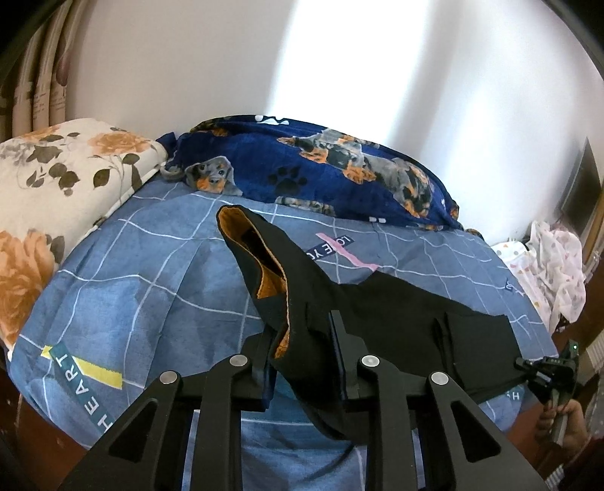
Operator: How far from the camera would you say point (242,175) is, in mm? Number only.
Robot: 444
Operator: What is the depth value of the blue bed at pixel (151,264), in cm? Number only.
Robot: 25.3
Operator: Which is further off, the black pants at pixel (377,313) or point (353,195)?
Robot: point (353,195)
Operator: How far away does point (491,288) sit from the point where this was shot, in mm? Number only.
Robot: 454
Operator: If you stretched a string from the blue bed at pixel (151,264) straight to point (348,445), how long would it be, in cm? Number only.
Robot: 30.7
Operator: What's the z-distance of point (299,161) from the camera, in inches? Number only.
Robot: 18.2
